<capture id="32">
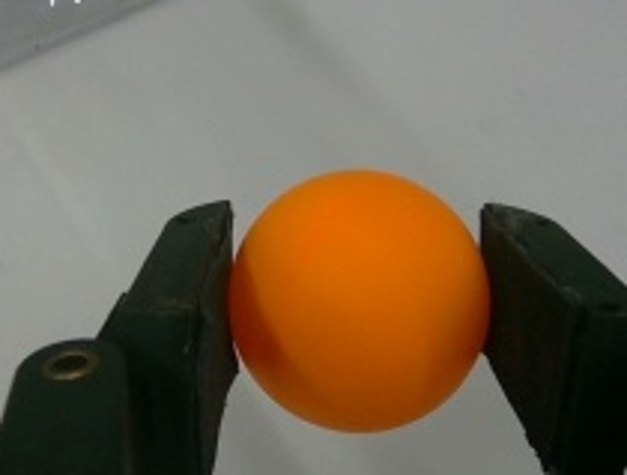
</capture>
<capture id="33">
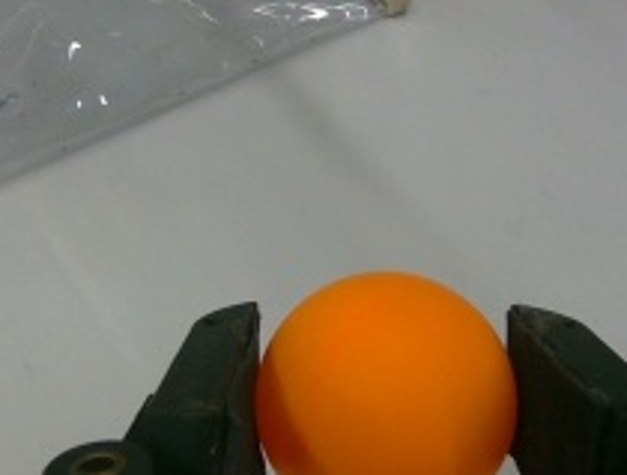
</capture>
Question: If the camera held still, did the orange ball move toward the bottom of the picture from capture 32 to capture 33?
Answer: Yes

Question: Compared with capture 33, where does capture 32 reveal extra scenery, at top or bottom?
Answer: Bottom

